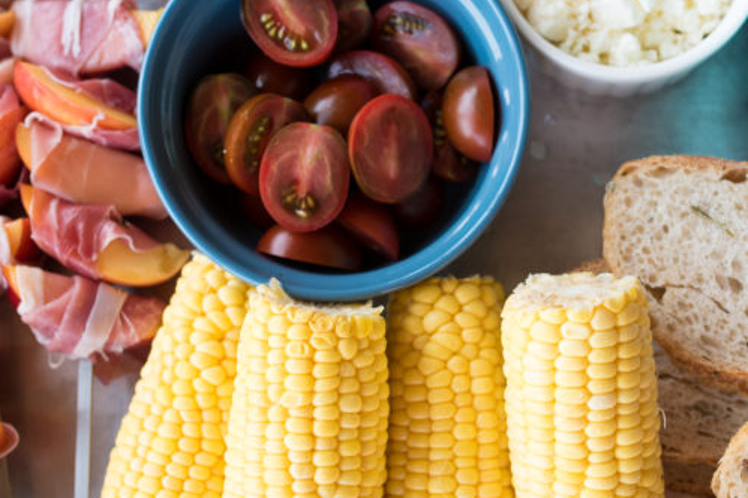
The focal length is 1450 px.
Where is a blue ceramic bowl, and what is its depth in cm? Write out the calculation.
Position in the image: (227, 48)
Edge pixels: (150, 171), (501, 5)
Apparent size = sqrt((501 - 150)**2 + (171 - 5)**2) = 388 px
Real size ~ 12.8 cm
Depth = focal length * real size / apparent size = 1450 * 12.8 / 388 = 47.8 cm
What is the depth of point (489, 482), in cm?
47.6
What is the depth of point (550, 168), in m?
0.535
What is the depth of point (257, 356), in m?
0.453
